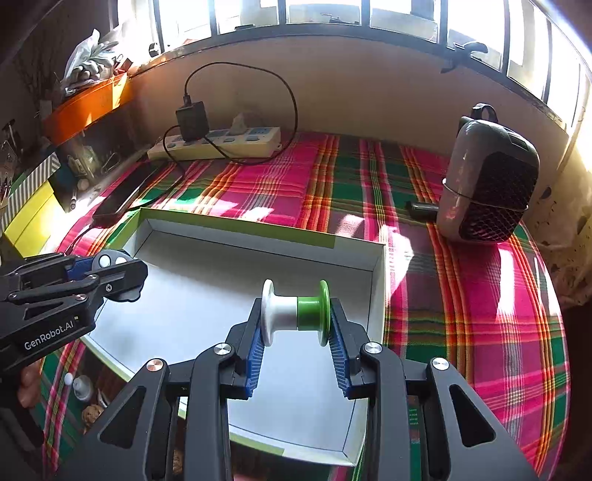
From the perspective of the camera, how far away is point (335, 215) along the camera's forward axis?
0.23 metres

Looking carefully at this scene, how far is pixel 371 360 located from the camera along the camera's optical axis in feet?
0.23

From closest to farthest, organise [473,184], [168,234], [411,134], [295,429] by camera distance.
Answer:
[295,429], [473,184], [168,234], [411,134]

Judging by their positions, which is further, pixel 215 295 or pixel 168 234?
pixel 168 234

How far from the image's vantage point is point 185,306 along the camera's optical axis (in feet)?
0.55

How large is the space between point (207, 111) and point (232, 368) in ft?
1.60

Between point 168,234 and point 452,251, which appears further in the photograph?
point 168,234

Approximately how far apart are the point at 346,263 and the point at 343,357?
116mm

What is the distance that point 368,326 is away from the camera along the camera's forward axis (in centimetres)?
15.0

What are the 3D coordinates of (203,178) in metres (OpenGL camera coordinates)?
(-0.129, 0.099, -0.294)

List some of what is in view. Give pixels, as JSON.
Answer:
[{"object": "small grey heater", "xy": [488, 185]}, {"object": "orange tray", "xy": [89, 106]}]

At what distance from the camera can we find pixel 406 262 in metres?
0.19

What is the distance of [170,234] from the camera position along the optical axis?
21.9 cm

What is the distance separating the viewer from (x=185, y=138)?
34.0cm

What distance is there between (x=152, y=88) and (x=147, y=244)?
42.3 cm

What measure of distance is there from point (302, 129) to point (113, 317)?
42.0 cm

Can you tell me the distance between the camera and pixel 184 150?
333mm

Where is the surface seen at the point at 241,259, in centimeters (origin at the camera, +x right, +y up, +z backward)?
(-4.6, -1.0, -19.5)
